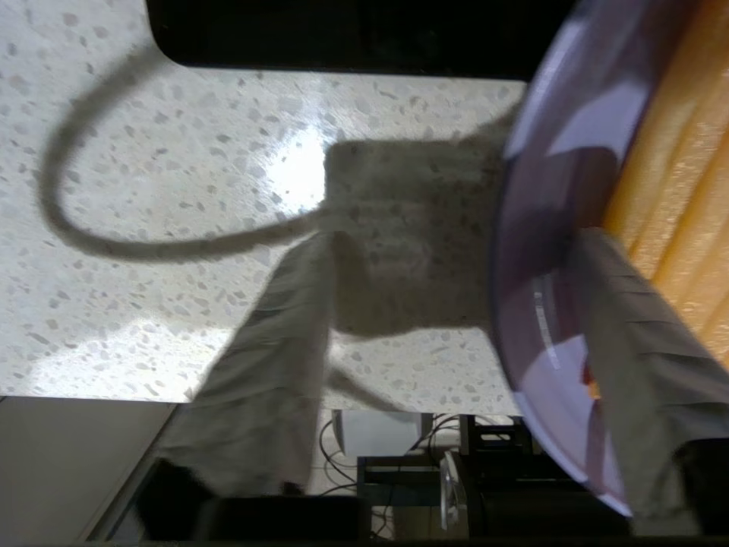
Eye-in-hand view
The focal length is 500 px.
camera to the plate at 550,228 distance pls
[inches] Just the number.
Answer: 4.7
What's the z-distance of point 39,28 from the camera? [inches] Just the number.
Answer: 4.6
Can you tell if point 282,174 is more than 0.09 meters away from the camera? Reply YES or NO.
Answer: YES
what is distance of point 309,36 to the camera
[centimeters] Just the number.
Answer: 10.8
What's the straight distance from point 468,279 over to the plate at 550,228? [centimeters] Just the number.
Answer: 2.7
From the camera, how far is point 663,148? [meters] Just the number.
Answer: 0.106
